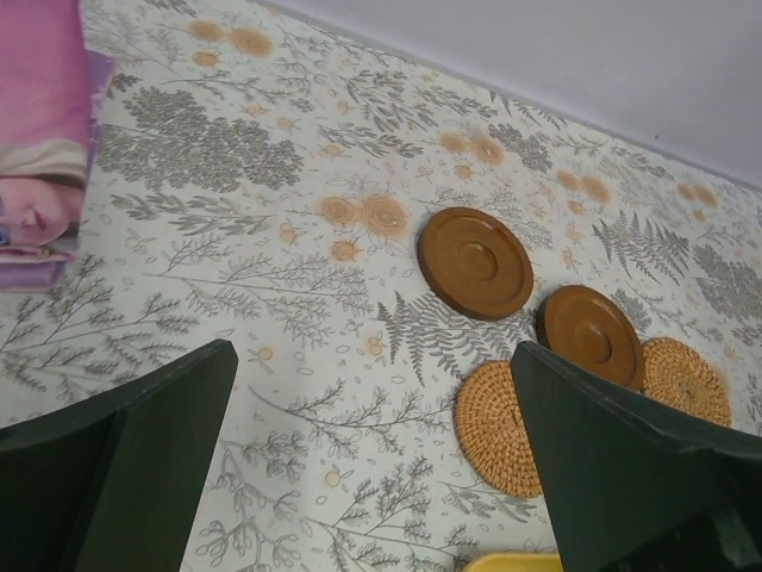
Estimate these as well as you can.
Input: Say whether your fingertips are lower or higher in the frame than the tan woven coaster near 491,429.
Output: Higher
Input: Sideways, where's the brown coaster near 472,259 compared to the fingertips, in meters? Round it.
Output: Right: 0.08 meters
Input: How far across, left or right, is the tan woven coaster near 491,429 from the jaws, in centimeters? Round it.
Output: Right: 8 centimeters
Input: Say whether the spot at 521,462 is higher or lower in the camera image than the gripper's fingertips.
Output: Lower
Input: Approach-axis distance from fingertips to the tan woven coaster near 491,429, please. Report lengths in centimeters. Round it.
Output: Roughly 6 centimeters
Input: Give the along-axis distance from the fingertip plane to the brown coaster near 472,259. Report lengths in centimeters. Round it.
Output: Roughly 20 centimeters
